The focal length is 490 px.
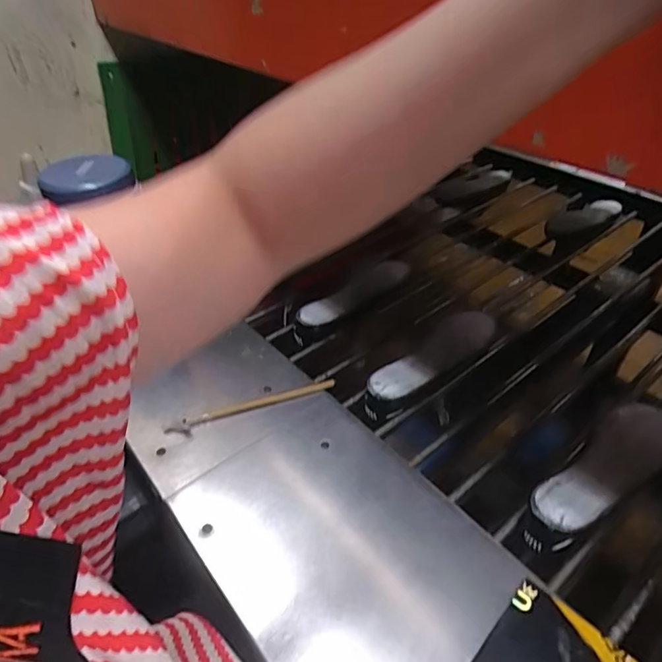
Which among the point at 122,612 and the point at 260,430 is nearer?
the point at 122,612

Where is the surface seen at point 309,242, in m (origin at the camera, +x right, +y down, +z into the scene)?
(-0.017, -0.068, 0.379)

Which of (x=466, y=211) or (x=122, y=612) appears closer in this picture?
(x=122, y=612)

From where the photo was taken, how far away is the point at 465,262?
44.71 inches

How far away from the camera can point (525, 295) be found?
1309mm

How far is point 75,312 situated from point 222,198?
9.7 centimetres

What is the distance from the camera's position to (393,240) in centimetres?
109.2

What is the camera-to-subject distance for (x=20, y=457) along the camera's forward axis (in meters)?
0.229

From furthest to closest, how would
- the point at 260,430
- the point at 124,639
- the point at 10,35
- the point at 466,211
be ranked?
the point at 466,211, the point at 10,35, the point at 260,430, the point at 124,639

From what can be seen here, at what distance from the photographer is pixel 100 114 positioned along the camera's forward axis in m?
0.801

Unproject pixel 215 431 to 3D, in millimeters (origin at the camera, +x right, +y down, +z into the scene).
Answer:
(-144, 126, 610)

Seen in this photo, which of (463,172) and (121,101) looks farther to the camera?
(463,172)

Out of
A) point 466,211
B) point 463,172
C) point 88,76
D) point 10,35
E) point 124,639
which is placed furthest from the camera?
point 463,172

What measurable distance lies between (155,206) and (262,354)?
44.2 centimetres

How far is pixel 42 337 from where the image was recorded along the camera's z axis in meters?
0.205

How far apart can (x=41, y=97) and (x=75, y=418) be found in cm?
70.7

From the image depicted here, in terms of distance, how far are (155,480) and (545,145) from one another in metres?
0.506

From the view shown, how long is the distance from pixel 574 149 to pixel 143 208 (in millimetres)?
285

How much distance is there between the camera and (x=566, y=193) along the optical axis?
4.097ft

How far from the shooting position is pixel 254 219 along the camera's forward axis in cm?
26.7

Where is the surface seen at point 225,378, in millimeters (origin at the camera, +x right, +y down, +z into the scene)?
(-146, 66, 673)

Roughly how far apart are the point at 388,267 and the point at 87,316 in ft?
2.390

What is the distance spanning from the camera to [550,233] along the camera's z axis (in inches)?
39.64
